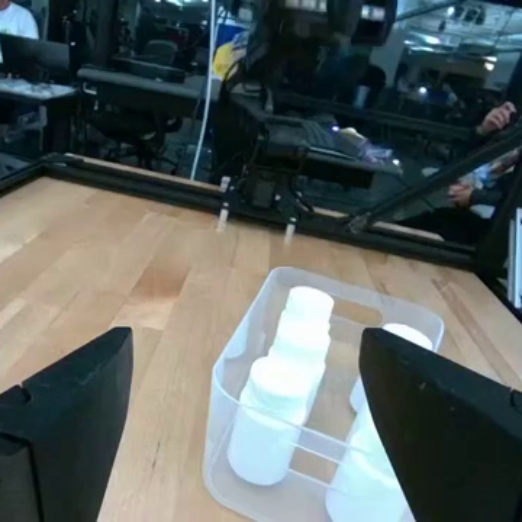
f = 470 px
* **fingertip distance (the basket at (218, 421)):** 161 mm
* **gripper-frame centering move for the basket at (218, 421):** right 3 mm, then down 112 mm
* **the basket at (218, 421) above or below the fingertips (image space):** below
